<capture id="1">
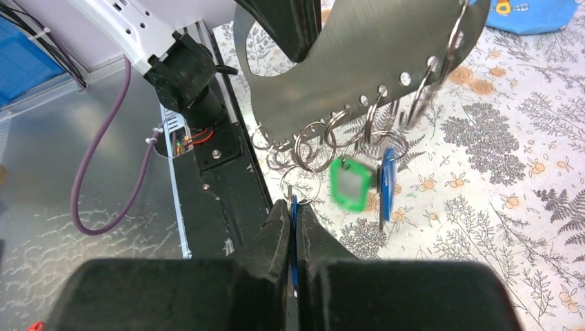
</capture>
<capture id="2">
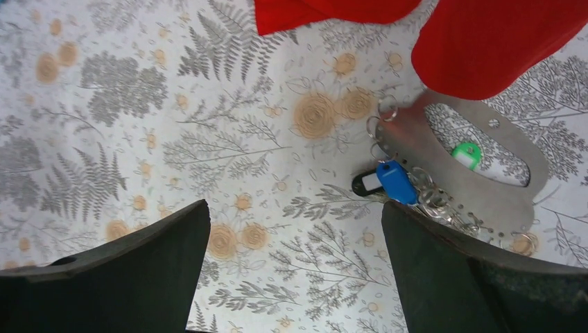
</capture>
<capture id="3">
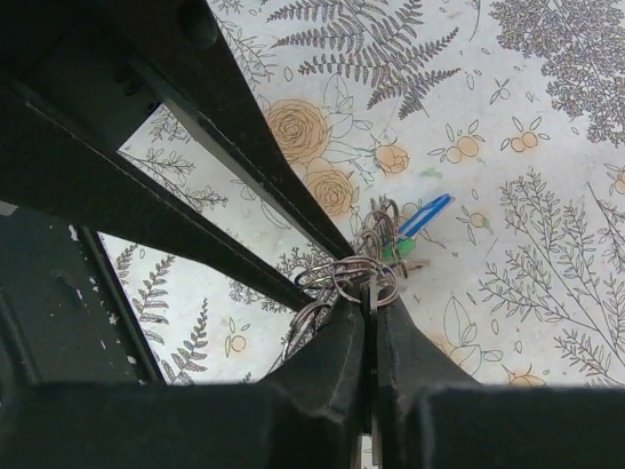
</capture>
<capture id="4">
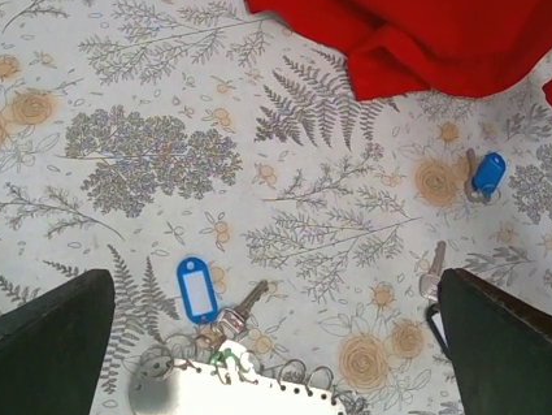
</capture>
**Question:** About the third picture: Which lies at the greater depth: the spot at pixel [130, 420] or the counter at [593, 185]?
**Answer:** The counter at [593, 185] is more distant.

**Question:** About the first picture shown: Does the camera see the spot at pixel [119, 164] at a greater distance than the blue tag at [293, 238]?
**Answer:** Yes.

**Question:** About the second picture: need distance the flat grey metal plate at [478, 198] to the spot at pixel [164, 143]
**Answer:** 0.327 m

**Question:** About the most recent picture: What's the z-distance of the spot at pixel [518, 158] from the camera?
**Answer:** Maybe 0.524 m.

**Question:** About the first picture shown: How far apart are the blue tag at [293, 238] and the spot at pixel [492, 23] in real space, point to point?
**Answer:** 0.566 m

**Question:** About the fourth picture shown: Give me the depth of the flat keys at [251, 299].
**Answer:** 0.409 m, roughly.

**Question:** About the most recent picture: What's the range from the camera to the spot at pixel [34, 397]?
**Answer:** Maybe 0.101 m.

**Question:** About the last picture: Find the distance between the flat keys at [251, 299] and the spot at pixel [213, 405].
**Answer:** I get 0.077 m.

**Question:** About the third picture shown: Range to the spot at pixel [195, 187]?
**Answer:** About 0.272 m from the camera.

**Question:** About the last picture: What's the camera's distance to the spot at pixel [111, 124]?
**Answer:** Approximately 0.427 m.

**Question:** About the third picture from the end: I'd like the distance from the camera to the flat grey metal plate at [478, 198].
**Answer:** The camera is 0.258 m from the flat grey metal plate at [478, 198].

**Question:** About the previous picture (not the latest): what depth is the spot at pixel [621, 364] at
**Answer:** Its depth is about 0.236 m.

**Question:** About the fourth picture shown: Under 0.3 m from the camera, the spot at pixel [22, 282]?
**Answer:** No.

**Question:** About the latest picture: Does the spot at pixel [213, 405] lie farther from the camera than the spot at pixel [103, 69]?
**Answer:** No.

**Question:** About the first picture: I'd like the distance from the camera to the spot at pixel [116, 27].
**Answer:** That's 0.345 m.

